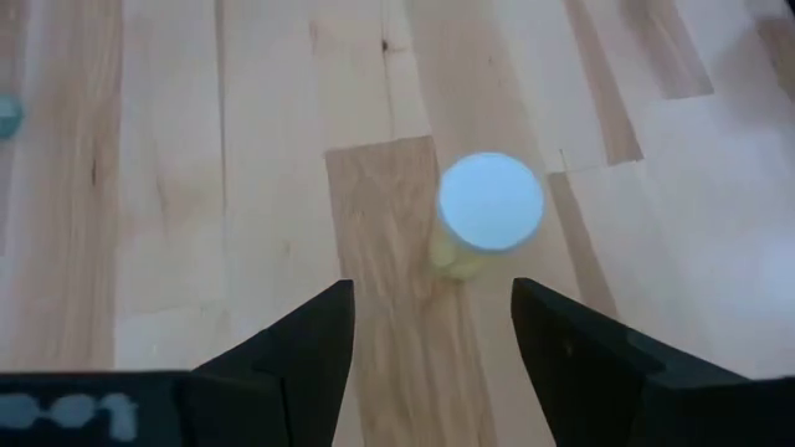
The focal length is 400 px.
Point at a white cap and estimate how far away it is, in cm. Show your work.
Pixel: (490, 204)
Opposite edges: (437, 203), (543, 203)
Size in the image = 543 - 437 = 106 px
True size ≈ 2.7 cm
Distance = focal length × true size / size in the image = 400 × 2.7 / 106 = 10.2 cm
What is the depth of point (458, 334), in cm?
15.0
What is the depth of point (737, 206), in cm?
16.5
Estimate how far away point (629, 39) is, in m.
0.189
